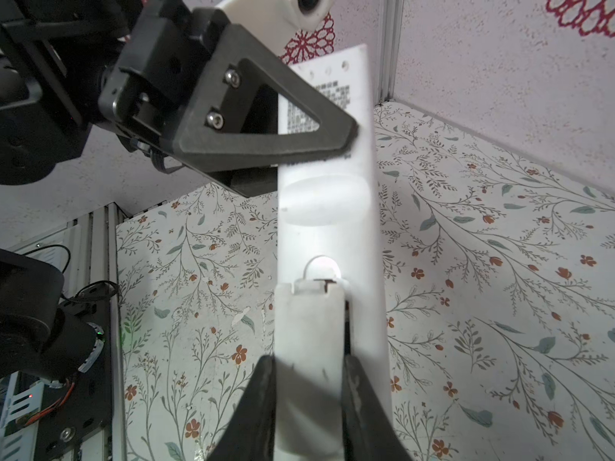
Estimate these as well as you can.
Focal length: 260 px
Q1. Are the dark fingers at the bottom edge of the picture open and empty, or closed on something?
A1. They are closed on a white piece.

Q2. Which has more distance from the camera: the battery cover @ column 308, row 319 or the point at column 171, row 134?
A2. The point at column 171, row 134 lies farther out.

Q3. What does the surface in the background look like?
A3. It is a pale surface printed with small reddish flowers and grey-green leaves.

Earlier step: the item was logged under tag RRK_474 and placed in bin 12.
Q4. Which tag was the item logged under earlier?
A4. RRK_474

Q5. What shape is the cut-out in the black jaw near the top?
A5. Roughly triangular

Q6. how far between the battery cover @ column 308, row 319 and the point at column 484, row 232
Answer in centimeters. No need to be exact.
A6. ~39 cm

